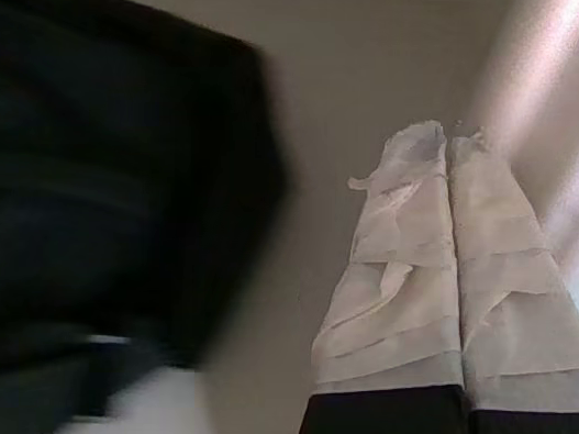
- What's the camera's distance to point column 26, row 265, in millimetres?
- The depth is 435 millimetres.
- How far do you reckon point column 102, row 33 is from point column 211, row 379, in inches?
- Approximately 11.1 inches.
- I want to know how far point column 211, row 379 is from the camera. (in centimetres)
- Close to 44.6 centimetres.
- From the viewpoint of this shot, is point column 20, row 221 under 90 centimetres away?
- Yep
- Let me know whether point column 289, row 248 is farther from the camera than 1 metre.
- Nope
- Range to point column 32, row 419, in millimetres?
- Estimated at 399 millimetres.
